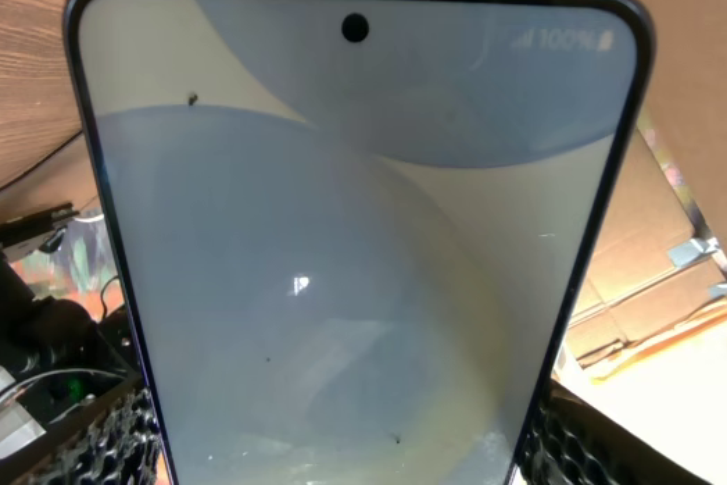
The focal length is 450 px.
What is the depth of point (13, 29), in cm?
24.8
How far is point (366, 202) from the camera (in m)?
0.07
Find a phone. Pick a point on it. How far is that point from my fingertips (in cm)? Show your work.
Where the fingertips would meet: at (346, 395), depth: about 9.5 cm
Phone: at (357, 138), depth: about 6.3 cm
Ahead = object depth - fingertip depth = 6.3 - 9.5 = -3.2 cm
Right of the fingertips: about 0.2 cm
Down from the fingertips: about -4.7 cm
Total distance = sqrt(ahead^2 + right^2 + down^2) = sqrt((-3.2)^2 + 0.2^2 + (-4.7)^2) = 5.7 cm
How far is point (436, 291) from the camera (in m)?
0.07
